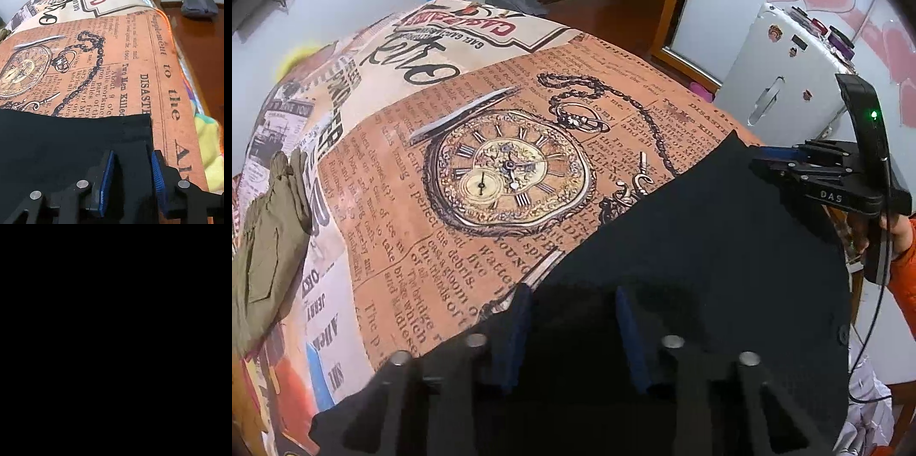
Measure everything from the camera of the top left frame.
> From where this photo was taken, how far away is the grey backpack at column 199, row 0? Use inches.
36.1in.
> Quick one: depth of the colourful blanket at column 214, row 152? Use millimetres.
161mm.
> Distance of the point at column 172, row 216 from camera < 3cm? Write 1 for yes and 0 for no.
0
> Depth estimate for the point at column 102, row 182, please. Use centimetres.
7.6cm.
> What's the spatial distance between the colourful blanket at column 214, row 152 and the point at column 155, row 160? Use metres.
0.122m.
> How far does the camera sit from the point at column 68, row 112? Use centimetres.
17.6cm.
